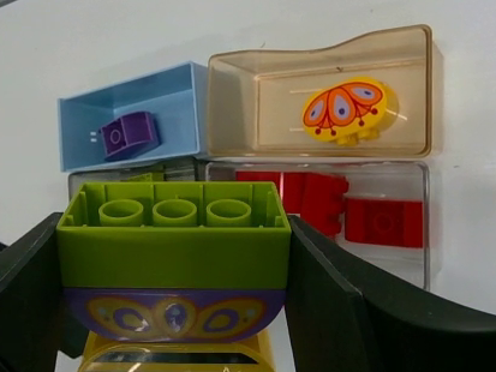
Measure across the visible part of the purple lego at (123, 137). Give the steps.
Physical size ~ 5.5 cm
Opposite edges: (104, 143), (155, 128)
Apparent size = sqrt((155 - 104)**2 + (143 - 128)**2) = 53 px
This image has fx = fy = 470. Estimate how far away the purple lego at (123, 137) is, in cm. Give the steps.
Distance from the camera = focal length * physical size / apparent size = 470 * 5.5 / 53 = 48.8 cm
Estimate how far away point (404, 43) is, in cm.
30.6
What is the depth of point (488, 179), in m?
0.312
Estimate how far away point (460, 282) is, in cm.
31.9
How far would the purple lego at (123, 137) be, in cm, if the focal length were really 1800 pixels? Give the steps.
Distance from the camera = focal length * physical size / apparent size = 1800 * 5.5 / 53 = 186.8 cm
